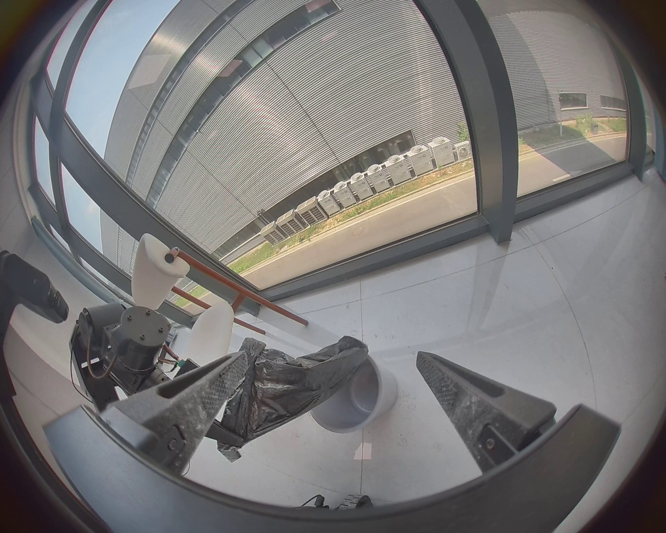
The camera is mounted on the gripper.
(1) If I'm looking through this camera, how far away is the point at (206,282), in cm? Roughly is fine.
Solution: 94cm.
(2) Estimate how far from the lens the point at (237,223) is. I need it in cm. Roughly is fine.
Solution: 81cm.
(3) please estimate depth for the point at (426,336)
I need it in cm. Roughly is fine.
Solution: 57cm.
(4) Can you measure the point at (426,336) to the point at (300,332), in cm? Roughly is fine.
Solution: 61cm.
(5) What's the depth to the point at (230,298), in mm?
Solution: 1056mm.
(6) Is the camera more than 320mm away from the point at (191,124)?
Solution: Yes.
